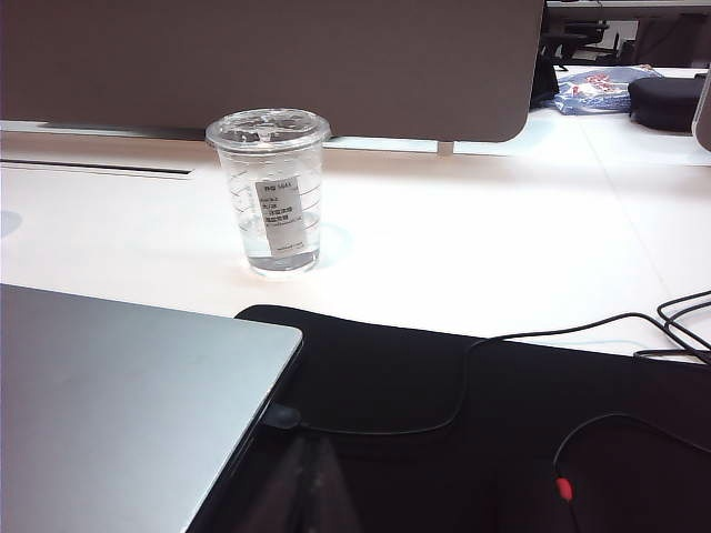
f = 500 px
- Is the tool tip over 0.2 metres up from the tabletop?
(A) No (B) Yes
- A
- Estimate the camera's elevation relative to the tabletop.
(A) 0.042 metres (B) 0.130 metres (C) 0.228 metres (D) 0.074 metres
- C
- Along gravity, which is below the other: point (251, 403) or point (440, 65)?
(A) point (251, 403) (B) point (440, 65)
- A
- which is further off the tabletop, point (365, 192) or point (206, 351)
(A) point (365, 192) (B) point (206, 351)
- B
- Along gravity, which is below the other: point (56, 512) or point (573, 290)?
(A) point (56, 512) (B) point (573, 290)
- B
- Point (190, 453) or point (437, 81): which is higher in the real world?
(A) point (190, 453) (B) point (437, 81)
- B
